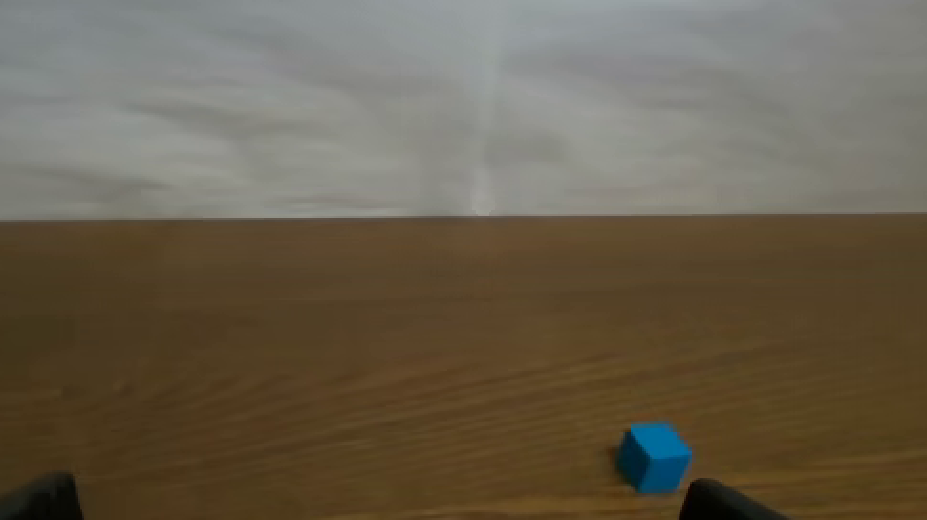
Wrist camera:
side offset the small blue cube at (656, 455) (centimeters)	14.2 right
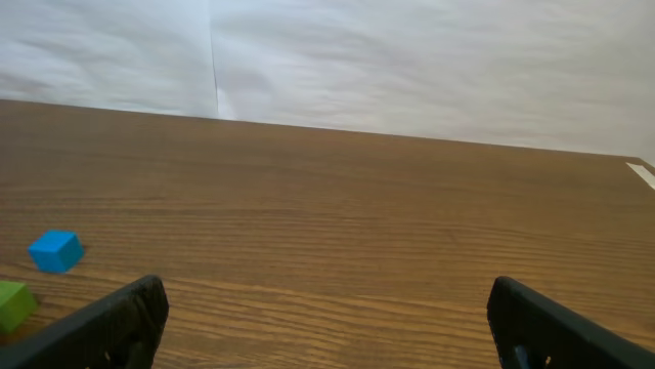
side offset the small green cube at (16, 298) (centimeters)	23.9 left
